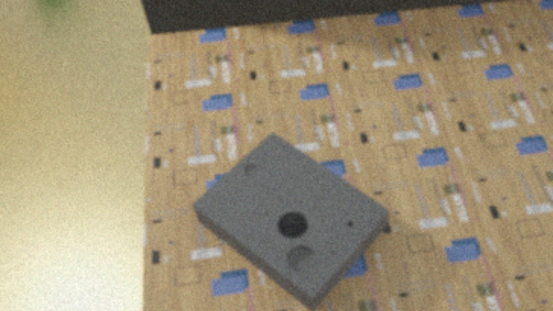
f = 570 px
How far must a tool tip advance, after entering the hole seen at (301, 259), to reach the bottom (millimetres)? 7 mm
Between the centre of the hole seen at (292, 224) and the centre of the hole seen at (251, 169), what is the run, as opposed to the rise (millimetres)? 110 mm
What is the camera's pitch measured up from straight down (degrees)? 36°
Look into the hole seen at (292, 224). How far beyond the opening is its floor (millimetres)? 40 mm
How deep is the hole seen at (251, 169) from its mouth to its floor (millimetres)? 3 mm
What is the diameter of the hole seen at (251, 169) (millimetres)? 21 mm
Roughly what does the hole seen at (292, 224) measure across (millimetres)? 42 mm
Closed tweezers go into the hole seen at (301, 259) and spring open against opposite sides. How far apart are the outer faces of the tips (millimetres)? 39 mm
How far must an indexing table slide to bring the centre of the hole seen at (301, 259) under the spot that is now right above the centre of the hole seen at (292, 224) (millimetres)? 53 mm
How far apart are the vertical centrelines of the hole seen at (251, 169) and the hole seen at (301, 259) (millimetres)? 160 mm
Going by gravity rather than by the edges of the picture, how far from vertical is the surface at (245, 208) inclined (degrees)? 90°
